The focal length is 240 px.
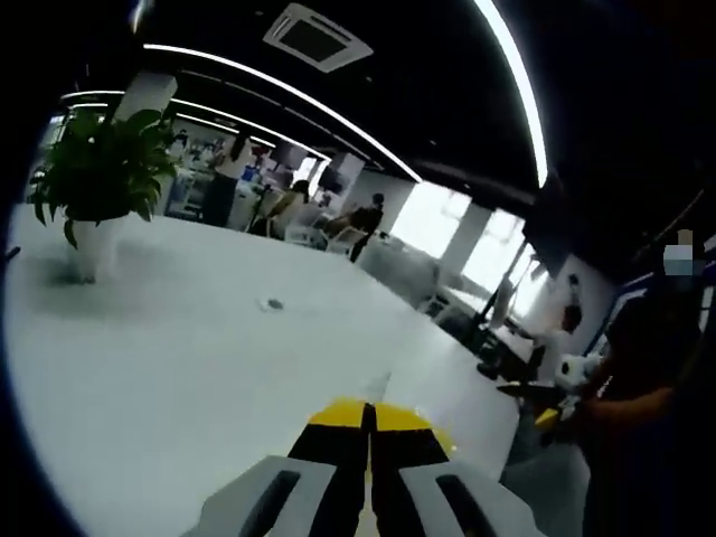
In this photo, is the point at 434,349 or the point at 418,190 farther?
the point at 418,190

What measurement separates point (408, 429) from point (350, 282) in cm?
90.5

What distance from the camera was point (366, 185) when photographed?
6.289 metres

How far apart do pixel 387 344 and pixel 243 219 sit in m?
2.878

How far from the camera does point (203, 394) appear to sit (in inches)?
9.02

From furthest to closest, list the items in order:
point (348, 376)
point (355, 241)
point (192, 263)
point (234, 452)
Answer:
1. point (355, 241)
2. point (192, 263)
3. point (348, 376)
4. point (234, 452)

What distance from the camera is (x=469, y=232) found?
471.4 cm

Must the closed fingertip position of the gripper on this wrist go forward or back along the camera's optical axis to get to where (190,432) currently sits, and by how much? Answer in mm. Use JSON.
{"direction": "forward", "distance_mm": 48}

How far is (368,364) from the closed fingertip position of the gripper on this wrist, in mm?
385

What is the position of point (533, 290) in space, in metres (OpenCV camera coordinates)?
(2.968, -0.040, 3.595)

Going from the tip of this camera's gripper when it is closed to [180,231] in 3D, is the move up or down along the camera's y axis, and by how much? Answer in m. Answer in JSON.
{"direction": "up", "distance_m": 0.259}

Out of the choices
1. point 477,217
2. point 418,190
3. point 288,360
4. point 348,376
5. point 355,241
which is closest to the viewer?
point 288,360

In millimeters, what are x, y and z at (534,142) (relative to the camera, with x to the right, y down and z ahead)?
(1558, -1426, 1504)

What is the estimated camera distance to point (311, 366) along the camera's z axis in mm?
402

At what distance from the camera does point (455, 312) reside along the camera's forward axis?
90.17 inches

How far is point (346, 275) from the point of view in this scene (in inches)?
41.01

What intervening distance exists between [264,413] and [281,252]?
0.762 m

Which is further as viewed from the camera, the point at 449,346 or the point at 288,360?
the point at 449,346

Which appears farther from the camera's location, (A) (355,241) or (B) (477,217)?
(B) (477,217)

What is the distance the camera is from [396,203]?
572.5cm

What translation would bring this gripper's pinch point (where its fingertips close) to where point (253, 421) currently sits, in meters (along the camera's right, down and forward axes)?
(-0.145, 0.112, 0.117)

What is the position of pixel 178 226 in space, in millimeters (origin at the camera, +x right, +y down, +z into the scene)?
(-688, -237, 617)

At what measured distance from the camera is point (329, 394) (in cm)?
35.9

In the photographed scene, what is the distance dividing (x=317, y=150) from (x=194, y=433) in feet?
23.252

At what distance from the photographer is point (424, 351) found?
683 millimetres

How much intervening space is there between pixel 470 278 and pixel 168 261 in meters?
4.918

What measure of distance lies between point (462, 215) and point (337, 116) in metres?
3.327
